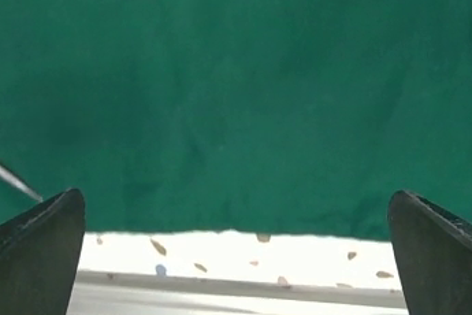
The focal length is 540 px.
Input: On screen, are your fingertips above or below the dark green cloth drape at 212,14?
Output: In the frame, the fingertips are below the dark green cloth drape at 212,14.
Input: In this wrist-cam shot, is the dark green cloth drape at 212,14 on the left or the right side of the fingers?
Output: Left, no doubt.
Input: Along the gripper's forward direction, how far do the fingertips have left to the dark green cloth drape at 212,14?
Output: About 170 mm.
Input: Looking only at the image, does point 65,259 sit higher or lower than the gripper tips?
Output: Point 65,259 is lower in the image.
